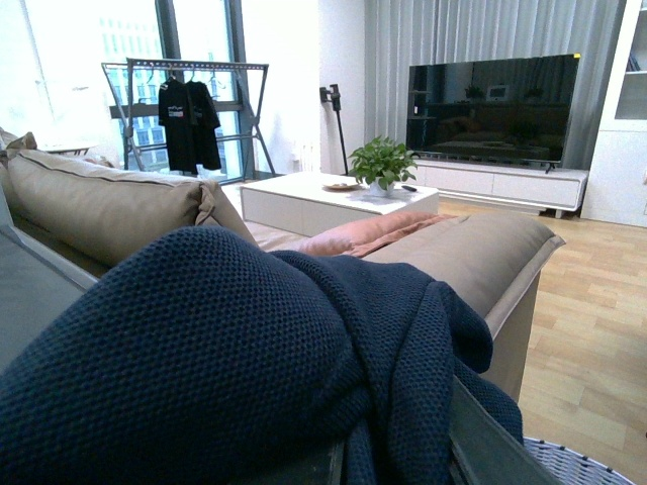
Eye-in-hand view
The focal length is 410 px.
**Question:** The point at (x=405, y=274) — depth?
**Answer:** About 9.8cm.

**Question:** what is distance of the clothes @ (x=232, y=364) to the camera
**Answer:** 5.9cm, roughly.

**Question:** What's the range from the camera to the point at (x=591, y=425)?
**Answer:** Maybe 138.1cm.

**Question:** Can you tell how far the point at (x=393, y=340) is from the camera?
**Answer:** The depth is 7.3cm.

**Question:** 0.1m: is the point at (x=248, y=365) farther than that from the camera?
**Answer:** Nope.

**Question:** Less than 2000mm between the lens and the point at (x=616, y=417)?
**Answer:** Yep.

